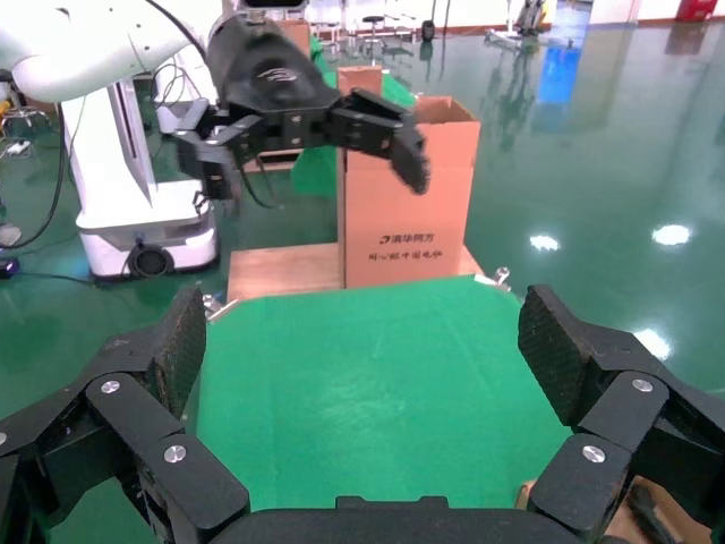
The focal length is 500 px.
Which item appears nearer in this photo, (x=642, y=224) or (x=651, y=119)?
(x=642, y=224)

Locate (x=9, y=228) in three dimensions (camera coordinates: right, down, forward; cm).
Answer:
(-173.6, -21.4, 231.8)

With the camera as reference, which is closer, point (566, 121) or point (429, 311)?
point (429, 311)

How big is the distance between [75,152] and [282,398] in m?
1.414

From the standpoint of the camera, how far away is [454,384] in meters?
0.769

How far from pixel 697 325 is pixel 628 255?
1.388 feet

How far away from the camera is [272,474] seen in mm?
624

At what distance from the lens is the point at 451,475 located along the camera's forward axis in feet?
2.067

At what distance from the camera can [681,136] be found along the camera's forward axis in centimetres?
312.1

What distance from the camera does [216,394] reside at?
0.740 metres

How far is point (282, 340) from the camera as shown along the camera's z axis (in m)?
0.848

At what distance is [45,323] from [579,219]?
2.257 m

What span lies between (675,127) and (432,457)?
11.094ft

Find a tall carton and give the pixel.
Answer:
[404, 193]

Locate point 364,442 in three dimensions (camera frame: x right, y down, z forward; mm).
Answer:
(2, 233, 672)

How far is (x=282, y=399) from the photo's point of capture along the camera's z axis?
2.408ft

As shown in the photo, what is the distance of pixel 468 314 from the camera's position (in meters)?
0.918

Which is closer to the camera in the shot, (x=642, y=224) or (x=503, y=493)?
(x=503, y=493)
